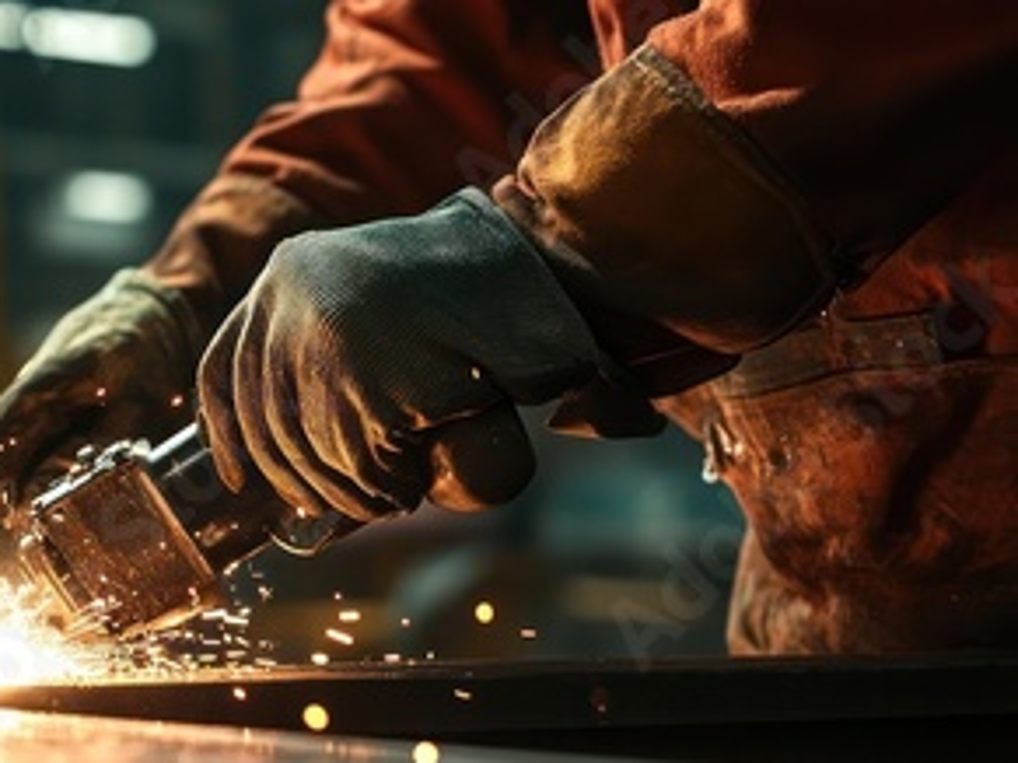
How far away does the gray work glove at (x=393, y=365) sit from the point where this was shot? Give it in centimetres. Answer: 112.6cm.
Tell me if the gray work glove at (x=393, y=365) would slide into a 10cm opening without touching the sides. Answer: No.
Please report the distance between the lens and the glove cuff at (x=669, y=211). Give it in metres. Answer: 1.109m.
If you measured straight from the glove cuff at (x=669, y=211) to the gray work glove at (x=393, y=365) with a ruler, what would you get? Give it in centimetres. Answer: 10.6cm.
